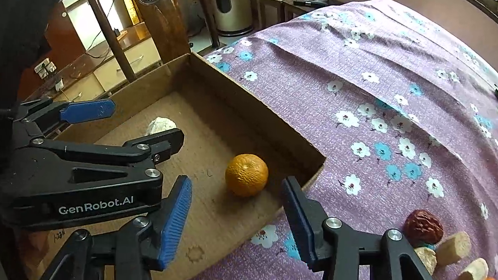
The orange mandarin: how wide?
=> approximately 34mm
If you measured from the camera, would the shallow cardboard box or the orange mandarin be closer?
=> the orange mandarin
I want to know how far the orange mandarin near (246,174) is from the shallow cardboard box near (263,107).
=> approximately 61mm
